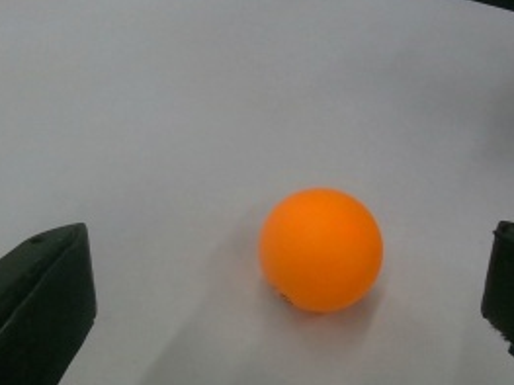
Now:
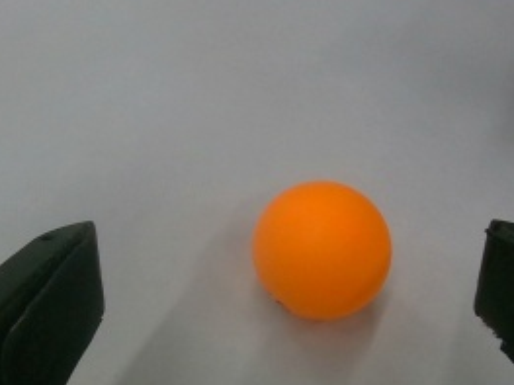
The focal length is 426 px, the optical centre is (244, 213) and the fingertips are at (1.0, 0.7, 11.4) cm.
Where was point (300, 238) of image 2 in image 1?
[302, 237]
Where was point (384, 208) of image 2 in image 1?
[377, 214]
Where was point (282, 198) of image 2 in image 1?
[285, 203]
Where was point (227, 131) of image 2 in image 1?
[232, 147]
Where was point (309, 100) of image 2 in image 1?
[308, 119]
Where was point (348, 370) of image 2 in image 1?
[346, 359]
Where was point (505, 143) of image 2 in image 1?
[487, 159]
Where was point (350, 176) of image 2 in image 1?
[347, 189]
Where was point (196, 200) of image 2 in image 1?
[204, 207]
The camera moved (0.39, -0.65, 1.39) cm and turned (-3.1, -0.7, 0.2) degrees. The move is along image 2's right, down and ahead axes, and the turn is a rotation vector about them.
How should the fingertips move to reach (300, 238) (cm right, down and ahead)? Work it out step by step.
In image 1: (302, 237)
Lens distortion: small
Without the rotation = (302, 237) rotated by (3.1, 0.7, -0.2) degrees = (307, 214)
Disparity in y = 214 − 238 = -24 px
Pixels from centre = 214 − 213 = 1 px
Depth = (focal length × move down − pixels from centre × move ahead) ÷ disparity = (426 × (-0.65) − 1 × 1.39) ÷ (-24) = (-276.9 − 1.39) ÷ (-24) = -278.29 ÷ (-24) = 11.6 cm
Right of the camera = (x − centre x) × depth ÷ focal length = (300 − 244) × 11.6 ÷ 426 = 1.5 cm
Down from the camera = (y − centre y) × depth ÷ focal length = (238 − 213) × 11.6 ÷ 426 = 0.7 cm
Offset = (right, down, depth) − fingertips = (1.5, 0.7, 11.6) − (1.0, 0.7, 11.4) = (0.5, 0.0, 0.2) cm
Between the fingers? yes
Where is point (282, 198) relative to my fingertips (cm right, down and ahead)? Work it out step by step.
In image 1: (285, 203)
Lens distortion: small
Without the rotation = (285, 203) rotated by (3.1, 0.7, -0.2) degrees = (290, 180)
Disparity in y = 180 − 198 = -18 px
Pixels from centre = 180 − 213 = -33 px
Depth = (focal length × move down − pixels from centre × move ahead) ÷ disparity = (426 × (-0.65) − (-33) × 1.39) ÷ (-18) = (-276.9 − (-45.87)) ÷ (-18) = -231.03 ÷ (-18) = 12.8 cm
Right of the camera = (x − centre x) × depth ÷ focal length = (282 − 244) × 12.8 ÷ 426 = 1.1 cm
Down from the camera = (y − centre y) × depth ÷ focal length = (198 − 213) × 12.8 ÷ 426 = -0.5 cm
Offset = (right, down, depth) − fingertips = (1.1, -0.5, 12.8) − (1.0, 0.7, 11.4) = (0.1, -1.2, 1.4) cm
Between the fingers? no
